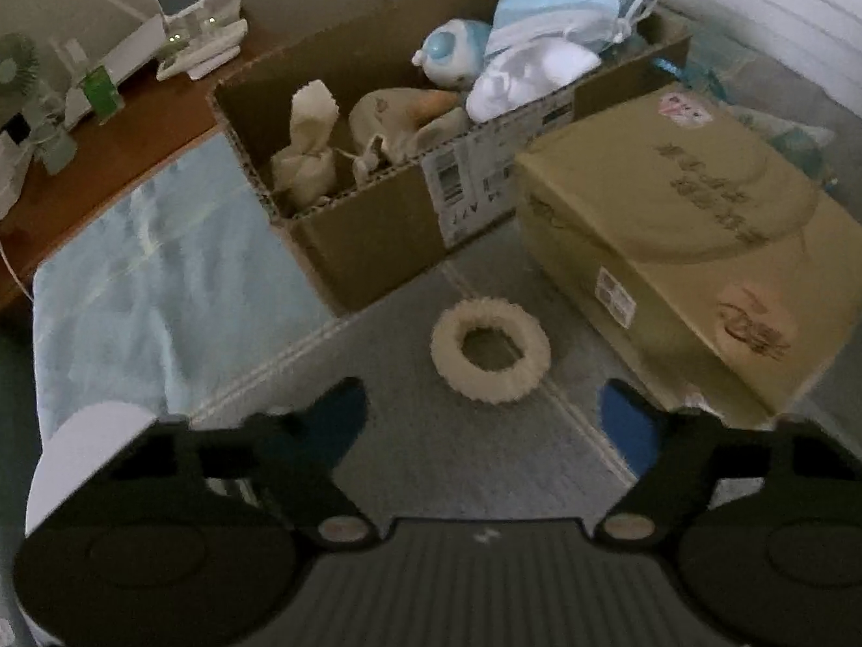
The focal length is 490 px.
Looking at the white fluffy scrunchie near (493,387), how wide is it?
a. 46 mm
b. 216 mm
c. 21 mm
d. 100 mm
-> a. 46 mm
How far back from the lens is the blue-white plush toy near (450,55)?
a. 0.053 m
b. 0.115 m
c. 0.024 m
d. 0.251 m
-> d. 0.251 m
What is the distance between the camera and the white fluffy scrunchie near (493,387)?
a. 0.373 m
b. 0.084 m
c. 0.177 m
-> c. 0.177 m
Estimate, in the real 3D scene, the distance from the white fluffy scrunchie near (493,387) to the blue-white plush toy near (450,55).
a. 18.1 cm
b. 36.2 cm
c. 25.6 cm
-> a. 18.1 cm
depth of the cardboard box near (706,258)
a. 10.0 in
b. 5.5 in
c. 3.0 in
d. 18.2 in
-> b. 5.5 in
